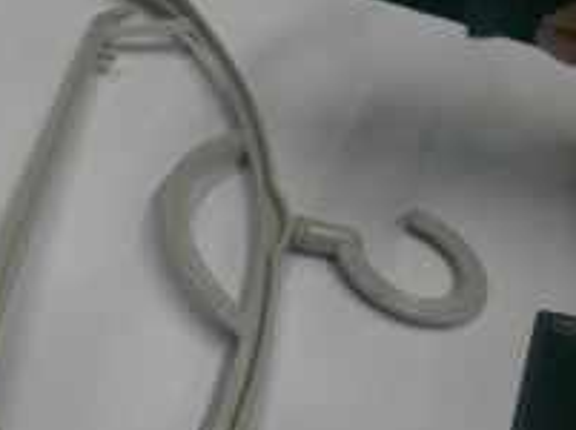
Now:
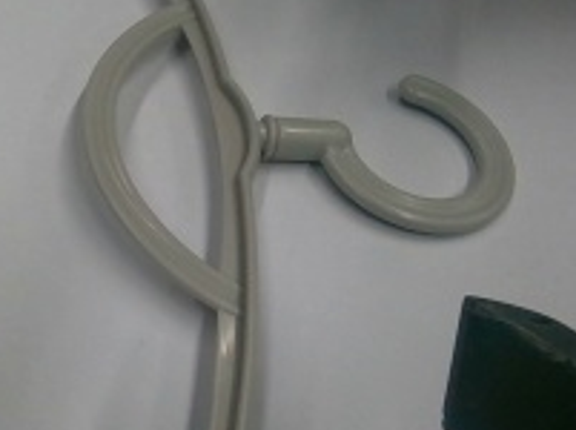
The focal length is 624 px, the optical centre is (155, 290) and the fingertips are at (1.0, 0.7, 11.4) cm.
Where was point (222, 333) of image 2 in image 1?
[241, 354]
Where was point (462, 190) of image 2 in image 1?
[446, 295]
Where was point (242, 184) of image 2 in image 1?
[273, 258]
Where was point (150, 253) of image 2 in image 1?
[197, 291]
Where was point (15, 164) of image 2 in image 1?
[107, 218]
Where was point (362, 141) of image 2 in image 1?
[370, 249]
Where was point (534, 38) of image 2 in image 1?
[519, 199]
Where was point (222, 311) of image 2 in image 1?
[243, 339]
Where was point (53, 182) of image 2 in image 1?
[133, 235]
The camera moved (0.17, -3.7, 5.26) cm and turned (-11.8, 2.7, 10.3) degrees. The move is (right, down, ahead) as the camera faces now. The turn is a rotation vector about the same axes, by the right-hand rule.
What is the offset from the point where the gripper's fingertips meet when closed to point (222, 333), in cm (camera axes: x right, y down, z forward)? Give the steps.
Same point in image 1: (241, 354)
Lens distortion: small
With the camera's turn undone = (241, 354) rotated by (11.8, -2.7, -10.3) degrees = (210, 212)
Shift in y = 212 − 333 = -121 px
Pixels from centre = 212 − 290 = -78 px
Depth = (focal length × move down − pixels from centre × move ahead) ÷ shift = (624 × (-3.7) − (-78) × 5.26) ÷ (-121) = (-2308.8 − (-410.28)) ÷ (-121) = -1898.52 ÷ (-121) = 15.7 cm
Right of the camera = (x − centre x) × depth ÷ focal length = (222 − 155) × 15.7 ÷ 624 = 1.7 cm
Down from the camera = (y − centre y) × depth ÷ focal length = (333 − 290) × 15.7 ÷ 624 = 1.1 cm
From the fingertips = (right, down, depth) − fingertips = (1.7, 1.1, 15.7) − (1.0, 0.7, 11.4) = (0.7, 0.4, 4.3) cm
Would the fingertips close on that exact spot? no
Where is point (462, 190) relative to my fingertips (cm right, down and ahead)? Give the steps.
Same point in image 1: (446, 295)
Lens distortion: small
With the camera's turn undone = (446, 295) rotated by (11.8, -2.7, -10.3) degrees = (403, 116)
Shift in y = 116 − 190 = -74 px
Pixels from centre = 116 − 290 = -174 px
Depth = (focal length × move down − pixels from centre × move ahead) ÷ shift = (624 × (-3.7) − (-174) × 5.26) ÷ (-74) = (-2308.8 − (-915.24)) ÷ (-74) = -1393.56 ÷ (-74) = 18.8 cm
Right of the camera = (x − centre x) × depth ÷ focal length = (462 − 155) × 18.8 ÷ 624 = 9.2 cm
Down from the camera = (y − centre y) × depth ÷ focal length = (190 − 290) × 18.8 ÷ 624 = -3.0 cm
From the fingertips = (right, down, depth) − fingertips = (9.2, -3.0, 18.8) − (1.0, 0.7, 11.4) = (8.2, -3.7, 7.4) cm
Would the fingertips close on that exact spot? no
